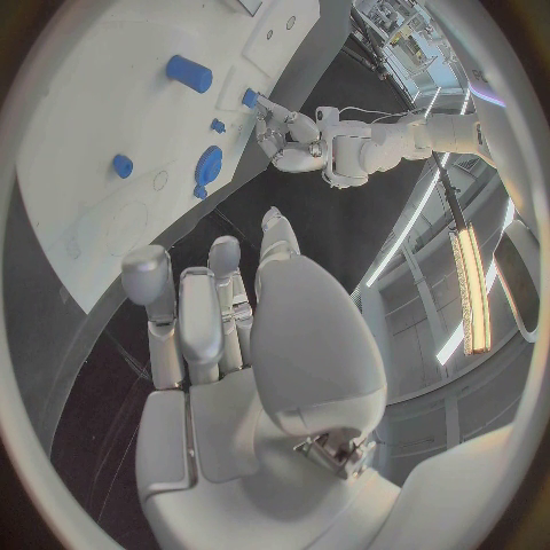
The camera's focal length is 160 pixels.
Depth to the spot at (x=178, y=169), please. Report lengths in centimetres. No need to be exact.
17 centimetres.
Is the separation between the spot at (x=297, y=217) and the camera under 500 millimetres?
Nope.
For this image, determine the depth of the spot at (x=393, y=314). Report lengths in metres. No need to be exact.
2.24 metres.
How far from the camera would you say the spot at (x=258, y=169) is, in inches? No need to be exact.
23 inches.
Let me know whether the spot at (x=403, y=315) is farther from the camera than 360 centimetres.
Nope.
